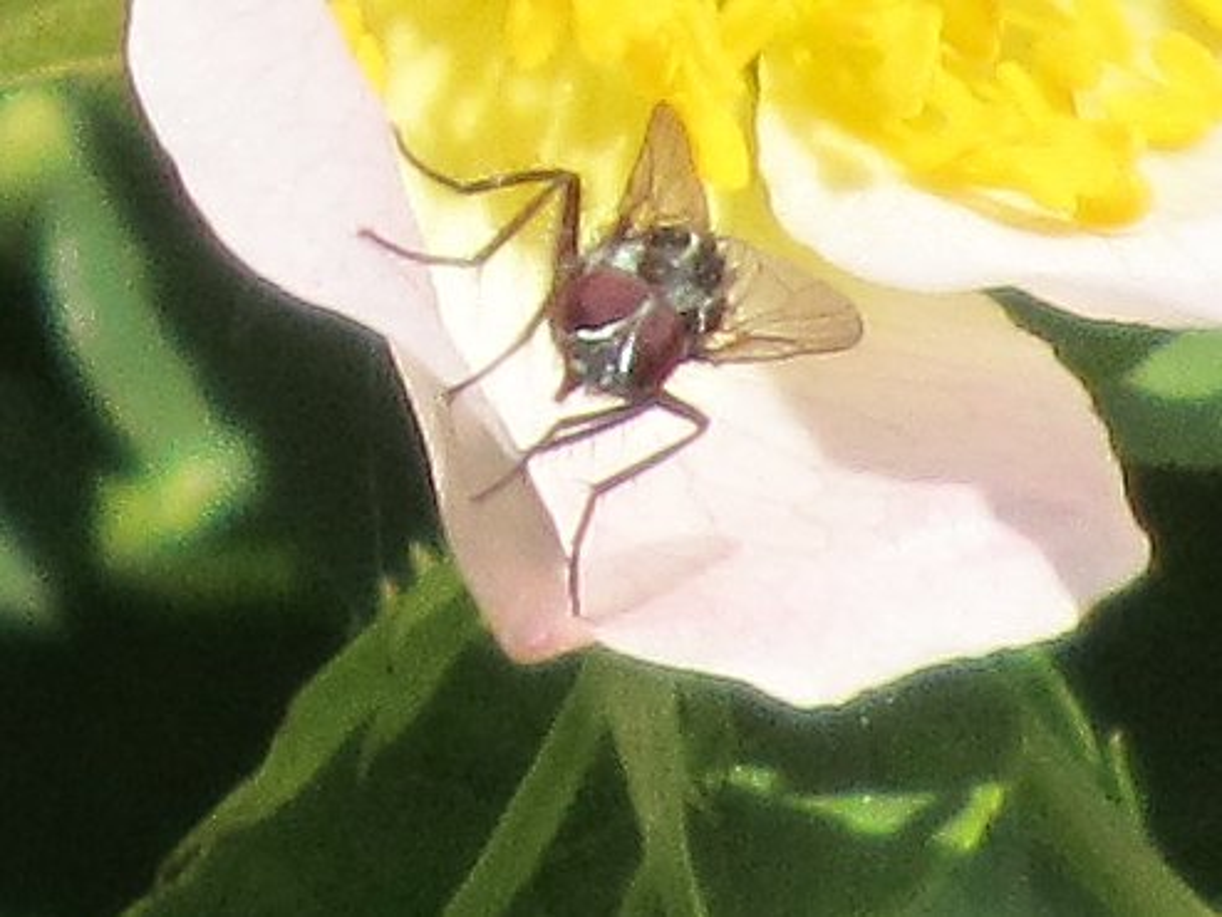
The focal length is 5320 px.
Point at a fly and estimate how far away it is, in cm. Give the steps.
Pixel: (645, 303)
Edges: (363, 234), (858, 328)
Apparent size = √((858 − 363)² + (328 − 234)²) = 504 px
Real size ≈ 1.1 cm
Depth = focal length × real size ÷ apparent size = 5320 × 1.1 ÷ 504 = 11.6 cm
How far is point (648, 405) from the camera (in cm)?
11.4
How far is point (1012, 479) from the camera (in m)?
0.111
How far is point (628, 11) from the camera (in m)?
0.116
